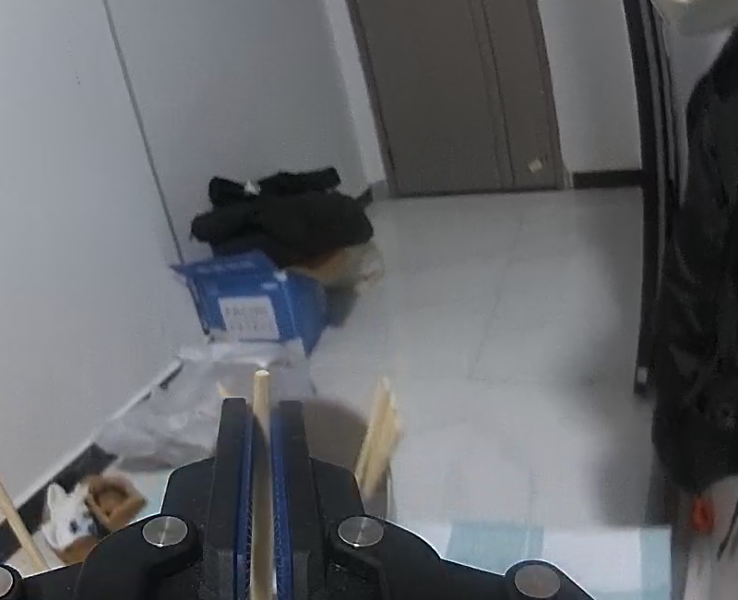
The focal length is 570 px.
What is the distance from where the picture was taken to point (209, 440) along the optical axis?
3.331 ft

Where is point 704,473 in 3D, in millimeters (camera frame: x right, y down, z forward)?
(357, 180, 501)

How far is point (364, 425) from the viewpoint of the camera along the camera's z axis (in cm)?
28.0

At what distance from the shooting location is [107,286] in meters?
1.210

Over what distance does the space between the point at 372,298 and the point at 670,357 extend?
1.312 metres

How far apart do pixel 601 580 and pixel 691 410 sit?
0.220 metres

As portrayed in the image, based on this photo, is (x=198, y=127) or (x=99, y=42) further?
(x=198, y=127)

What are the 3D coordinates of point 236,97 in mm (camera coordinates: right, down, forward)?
(-408, -646, 1696)

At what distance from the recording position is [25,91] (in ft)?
3.172

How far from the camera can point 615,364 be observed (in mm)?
1240

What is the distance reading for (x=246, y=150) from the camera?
174.7cm

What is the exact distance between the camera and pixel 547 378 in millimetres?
1249

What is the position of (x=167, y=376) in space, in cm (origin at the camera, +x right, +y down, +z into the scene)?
(-51.2, 20.1, 138.9)

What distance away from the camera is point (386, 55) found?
2427mm

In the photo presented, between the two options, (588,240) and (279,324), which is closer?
(279,324)

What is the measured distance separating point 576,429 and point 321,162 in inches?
61.19

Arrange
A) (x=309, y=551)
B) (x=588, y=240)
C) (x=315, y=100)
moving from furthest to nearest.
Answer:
(x=315, y=100) → (x=588, y=240) → (x=309, y=551)

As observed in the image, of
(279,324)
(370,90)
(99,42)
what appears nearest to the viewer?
(99,42)

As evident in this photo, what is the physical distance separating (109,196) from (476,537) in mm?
1143

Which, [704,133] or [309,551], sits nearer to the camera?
[309,551]

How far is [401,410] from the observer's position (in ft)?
4.114

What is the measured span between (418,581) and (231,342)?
1.390 metres

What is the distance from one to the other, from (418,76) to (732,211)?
7.281 feet
